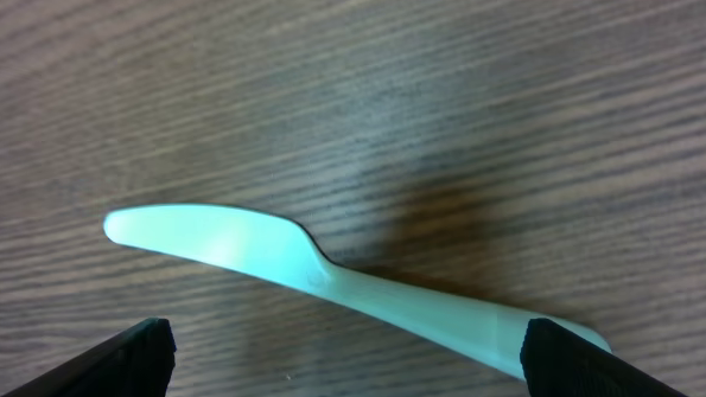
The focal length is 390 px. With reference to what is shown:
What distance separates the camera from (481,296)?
0.13 meters

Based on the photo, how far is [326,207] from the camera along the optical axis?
5.31 inches

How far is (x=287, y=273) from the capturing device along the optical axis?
13.5cm

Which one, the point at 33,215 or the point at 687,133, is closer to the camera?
the point at 687,133

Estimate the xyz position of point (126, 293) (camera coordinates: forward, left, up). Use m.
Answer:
(0.144, 0.087, -0.037)

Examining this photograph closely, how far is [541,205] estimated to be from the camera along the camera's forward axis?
0.416 ft

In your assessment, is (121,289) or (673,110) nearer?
(673,110)

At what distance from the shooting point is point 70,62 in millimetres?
146

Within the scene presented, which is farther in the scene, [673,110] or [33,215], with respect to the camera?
[33,215]

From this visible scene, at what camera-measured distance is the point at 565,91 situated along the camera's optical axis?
12.6 centimetres

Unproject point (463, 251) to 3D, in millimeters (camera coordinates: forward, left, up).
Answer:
(130, -37, -18)

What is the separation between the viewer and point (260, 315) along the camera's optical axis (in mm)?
138

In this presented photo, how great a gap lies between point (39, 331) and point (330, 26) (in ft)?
0.54

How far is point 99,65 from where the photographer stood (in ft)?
0.47

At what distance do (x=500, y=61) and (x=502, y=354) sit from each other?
0.10 meters

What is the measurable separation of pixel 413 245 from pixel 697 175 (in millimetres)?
90

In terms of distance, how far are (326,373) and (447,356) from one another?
4.3 cm

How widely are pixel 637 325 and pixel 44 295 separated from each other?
0.707 ft

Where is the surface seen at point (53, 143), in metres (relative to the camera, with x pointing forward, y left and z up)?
(0.147, 0.118, 0.022)

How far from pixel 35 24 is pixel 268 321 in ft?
0.49

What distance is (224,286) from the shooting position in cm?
14.0
